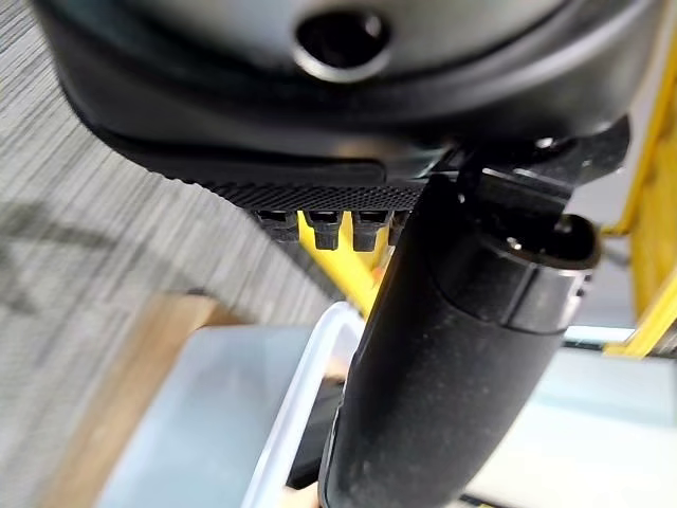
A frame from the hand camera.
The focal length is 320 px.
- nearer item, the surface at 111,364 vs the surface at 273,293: The surface at 111,364
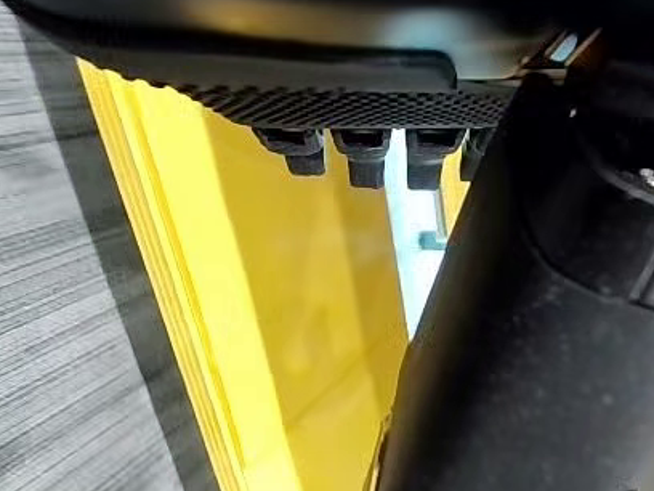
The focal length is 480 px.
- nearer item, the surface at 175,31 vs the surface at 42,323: The surface at 175,31
